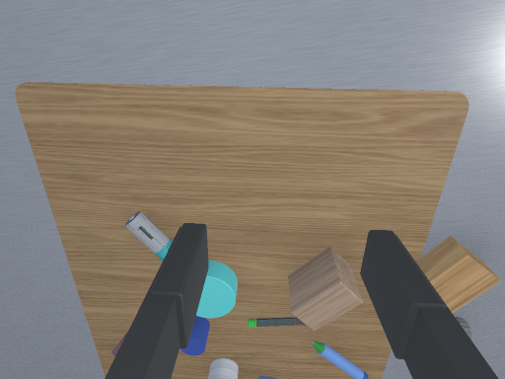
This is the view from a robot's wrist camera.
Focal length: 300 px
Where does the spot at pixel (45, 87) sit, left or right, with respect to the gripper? I'd say left.
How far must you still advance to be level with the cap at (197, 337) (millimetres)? 117 millimetres or so.
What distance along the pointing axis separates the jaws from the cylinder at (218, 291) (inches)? 4.6 inches along the approach axis.
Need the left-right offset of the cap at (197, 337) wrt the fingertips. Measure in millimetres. Best guess: 74 millimetres to the left.
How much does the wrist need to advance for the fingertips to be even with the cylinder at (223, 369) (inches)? 5.2 inches along the approach axis.
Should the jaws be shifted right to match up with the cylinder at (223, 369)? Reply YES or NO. NO
